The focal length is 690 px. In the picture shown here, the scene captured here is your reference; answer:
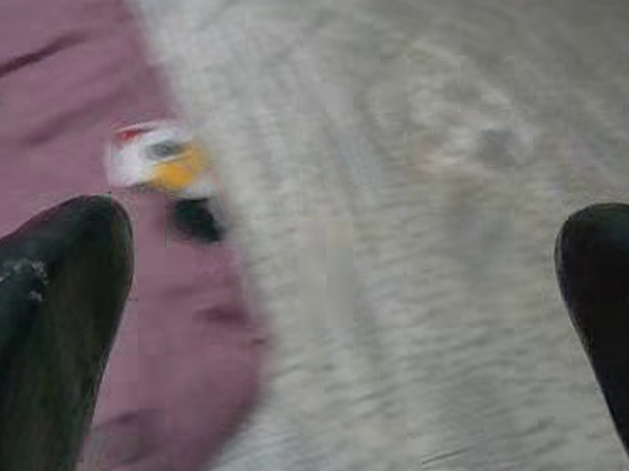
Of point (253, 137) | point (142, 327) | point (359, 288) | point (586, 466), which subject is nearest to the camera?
point (142, 327)

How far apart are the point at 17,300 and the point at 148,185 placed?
1.554 feet

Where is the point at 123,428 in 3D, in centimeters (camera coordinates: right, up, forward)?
(-9.7, -9.8, 35.4)

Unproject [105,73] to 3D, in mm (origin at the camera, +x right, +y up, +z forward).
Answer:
(-185, 144, 595)

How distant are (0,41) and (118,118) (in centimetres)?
13.8

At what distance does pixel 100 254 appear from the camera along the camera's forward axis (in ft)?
0.30

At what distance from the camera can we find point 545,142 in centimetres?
73.0

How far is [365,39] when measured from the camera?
78.6cm

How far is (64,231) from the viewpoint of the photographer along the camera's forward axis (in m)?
0.08

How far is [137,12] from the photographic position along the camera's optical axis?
2.354ft

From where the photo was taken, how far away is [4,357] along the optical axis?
6.2 centimetres

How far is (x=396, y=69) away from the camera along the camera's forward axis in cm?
75.9

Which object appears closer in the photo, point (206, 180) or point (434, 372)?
point (434, 372)

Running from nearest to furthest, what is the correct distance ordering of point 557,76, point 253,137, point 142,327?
point 142,327, point 253,137, point 557,76

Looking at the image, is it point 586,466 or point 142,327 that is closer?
point 142,327

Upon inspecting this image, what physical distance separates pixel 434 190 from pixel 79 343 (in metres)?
0.57

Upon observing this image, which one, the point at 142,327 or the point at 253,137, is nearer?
the point at 142,327

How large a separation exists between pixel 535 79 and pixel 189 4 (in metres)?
0.42

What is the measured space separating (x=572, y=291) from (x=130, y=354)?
31.1 cm

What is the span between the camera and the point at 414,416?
0.47 metres

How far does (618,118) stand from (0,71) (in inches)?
26.04

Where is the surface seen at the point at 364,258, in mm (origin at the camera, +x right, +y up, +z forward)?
(40, -18, 560)

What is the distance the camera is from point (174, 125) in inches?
23.20
